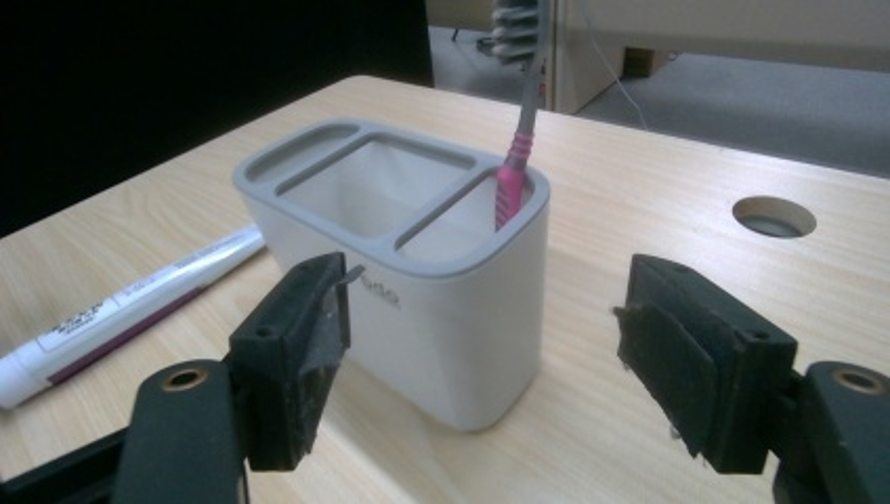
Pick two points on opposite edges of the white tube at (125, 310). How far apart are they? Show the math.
Actual span ≈ 2.9 cm
Edge pixels: (116, 294), (137, 332)
Apparent span = sqrt((137 - 116)^2 + (332 - 294)^2) = 43 px
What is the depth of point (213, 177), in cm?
46.2
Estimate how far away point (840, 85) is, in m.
1.784
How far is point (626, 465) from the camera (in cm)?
20.6
